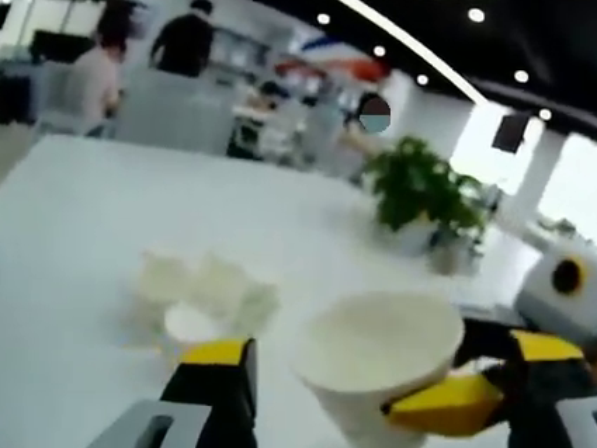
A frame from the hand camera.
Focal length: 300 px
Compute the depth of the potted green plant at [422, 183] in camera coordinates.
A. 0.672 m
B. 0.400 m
A
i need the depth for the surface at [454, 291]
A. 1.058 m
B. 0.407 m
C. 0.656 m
C
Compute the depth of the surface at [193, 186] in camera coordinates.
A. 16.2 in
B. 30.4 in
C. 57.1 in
B
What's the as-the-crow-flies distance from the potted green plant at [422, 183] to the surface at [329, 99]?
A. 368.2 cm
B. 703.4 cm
A
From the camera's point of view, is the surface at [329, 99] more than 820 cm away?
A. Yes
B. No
B
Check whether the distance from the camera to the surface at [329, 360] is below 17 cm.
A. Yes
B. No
A
